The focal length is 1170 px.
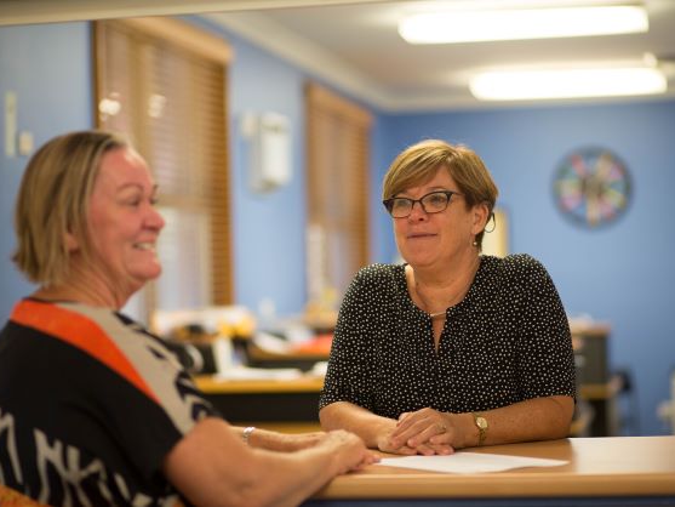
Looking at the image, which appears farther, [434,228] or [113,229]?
[434,228]

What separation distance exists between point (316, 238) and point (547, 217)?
2925 mm

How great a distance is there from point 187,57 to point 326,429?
419 centimetres

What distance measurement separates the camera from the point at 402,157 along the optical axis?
8.61 feet

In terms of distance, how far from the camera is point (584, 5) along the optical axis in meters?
6.68

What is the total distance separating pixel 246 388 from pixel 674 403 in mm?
4798

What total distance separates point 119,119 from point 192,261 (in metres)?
1.21

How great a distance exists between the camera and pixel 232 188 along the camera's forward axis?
22.7 feet

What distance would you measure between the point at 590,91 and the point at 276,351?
4272 mm

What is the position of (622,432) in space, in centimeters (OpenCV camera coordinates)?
(252, 158, 1034)

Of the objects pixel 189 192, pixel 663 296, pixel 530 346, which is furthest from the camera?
pixel 663 296

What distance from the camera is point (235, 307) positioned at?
675 centimetres

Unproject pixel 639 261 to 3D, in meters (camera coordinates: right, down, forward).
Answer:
(2.72, 0.07, 10.52)

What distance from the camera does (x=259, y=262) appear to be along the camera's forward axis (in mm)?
7401

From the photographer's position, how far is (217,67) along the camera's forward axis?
679cm

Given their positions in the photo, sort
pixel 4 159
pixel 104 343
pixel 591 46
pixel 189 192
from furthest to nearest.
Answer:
pixel 591 46 > pixel 189 192 > pixel 4 159 > pixel 104 343

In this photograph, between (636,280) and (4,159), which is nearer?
(4,159)

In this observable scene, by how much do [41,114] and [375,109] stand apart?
255 inches

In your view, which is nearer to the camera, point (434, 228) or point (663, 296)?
point (434, 228)

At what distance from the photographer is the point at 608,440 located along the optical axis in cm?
230

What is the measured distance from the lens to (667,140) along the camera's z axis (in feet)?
34.5

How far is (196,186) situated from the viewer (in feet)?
21.7

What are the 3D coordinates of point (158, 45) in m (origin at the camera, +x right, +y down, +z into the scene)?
(-0.92, -1.06, 6.01)
